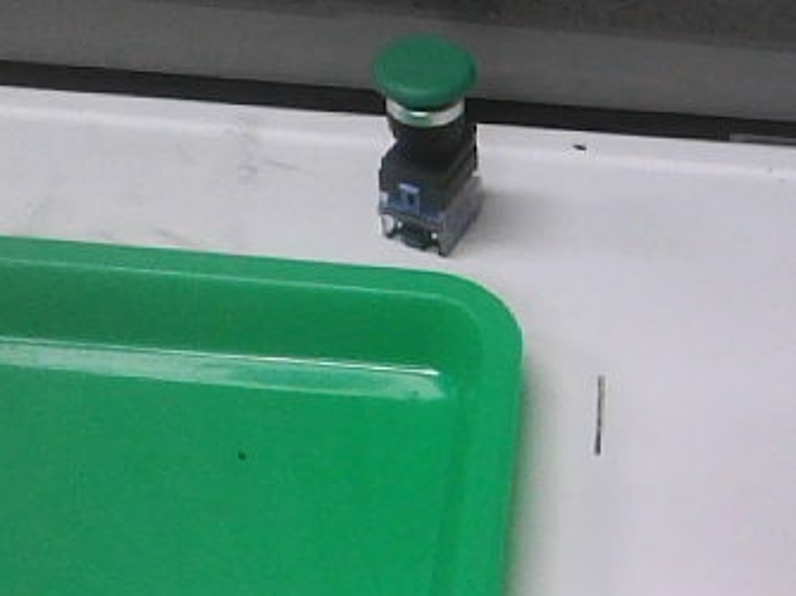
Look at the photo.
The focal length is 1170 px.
Q1. If the wrist turned the camera away from the green tray seen at 148,494, would it be turning right or left?
A1. Right

Q2. Which side edge of the image, left or right, would the green tray seen at 148,494 reach if pushed sideways along the longest route out?
A2. Right

